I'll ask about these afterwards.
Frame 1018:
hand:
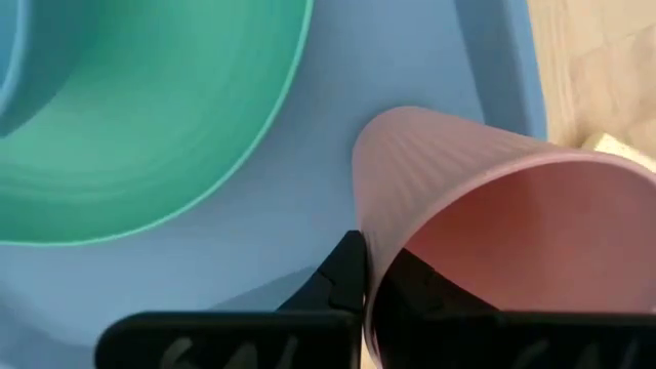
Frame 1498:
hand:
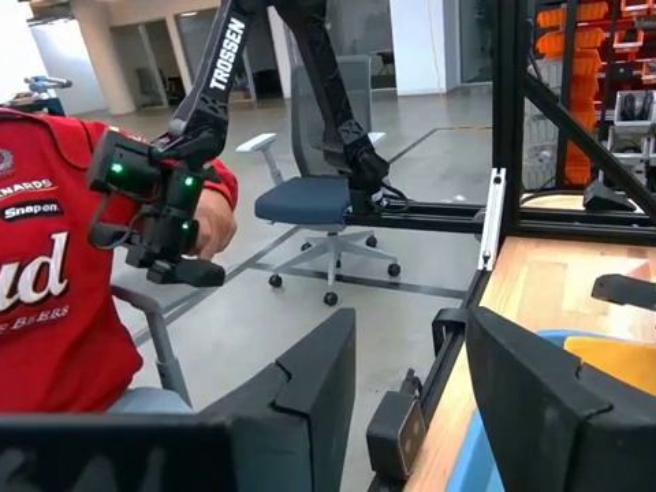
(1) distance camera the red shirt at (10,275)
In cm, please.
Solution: I'd estimate 53.8 cm.
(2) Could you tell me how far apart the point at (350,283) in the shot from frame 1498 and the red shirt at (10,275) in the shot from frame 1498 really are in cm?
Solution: Somewhere around 174.6 cm.
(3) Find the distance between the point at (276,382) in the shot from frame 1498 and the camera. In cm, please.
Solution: 6.6 cm or so.
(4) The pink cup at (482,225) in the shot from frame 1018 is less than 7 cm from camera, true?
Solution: no
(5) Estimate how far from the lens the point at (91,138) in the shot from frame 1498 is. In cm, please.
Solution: I'd say 62.9 cm.
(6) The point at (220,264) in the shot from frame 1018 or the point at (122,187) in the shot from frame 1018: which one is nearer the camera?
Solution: The point at (122,187) in the shot from frame 1018 is closer to the camera.
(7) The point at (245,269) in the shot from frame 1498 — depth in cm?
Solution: The point at (245,269) in the shot from frame 1498 sits about 254.1 cm away.
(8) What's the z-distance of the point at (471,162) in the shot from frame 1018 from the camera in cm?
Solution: Approximately 7.2 cm.
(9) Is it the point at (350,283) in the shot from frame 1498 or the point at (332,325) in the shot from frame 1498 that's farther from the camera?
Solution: Probably the point at (350,283) in the shot from frame 1498.
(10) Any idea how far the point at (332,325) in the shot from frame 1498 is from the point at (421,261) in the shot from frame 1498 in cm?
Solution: Approximately 224.0 cm.
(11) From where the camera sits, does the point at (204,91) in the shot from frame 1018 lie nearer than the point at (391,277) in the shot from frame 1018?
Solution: no
